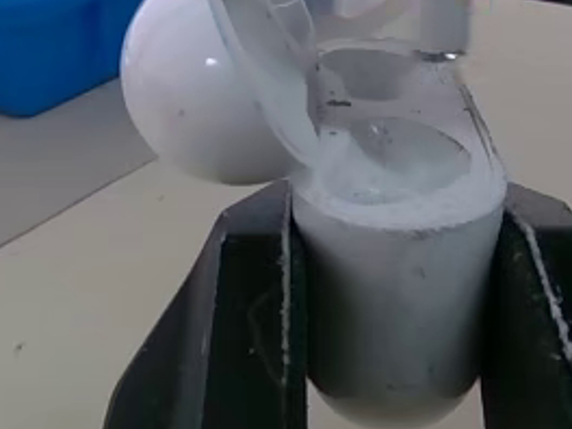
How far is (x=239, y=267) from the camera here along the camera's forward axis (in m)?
0.07

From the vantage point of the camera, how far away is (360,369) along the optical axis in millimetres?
80

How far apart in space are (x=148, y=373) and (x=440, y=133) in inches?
1.41

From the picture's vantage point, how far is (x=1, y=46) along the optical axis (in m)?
0.37

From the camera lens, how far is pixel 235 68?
6.6 cm

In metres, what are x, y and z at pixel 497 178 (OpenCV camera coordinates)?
(0.019, -0.003, 0.077)

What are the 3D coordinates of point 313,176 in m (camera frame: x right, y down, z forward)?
(0.003, -0.003, 0.075)

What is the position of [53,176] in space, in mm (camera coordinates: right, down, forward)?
(-93, -16, 346)

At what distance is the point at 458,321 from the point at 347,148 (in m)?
0.02

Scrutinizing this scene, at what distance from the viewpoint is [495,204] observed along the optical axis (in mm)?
74

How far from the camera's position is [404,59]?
95 mm

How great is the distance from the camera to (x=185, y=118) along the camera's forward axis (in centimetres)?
6.9

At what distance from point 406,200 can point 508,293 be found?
0.01 m

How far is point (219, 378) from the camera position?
64mm

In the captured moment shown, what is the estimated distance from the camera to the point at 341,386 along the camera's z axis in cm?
8.3
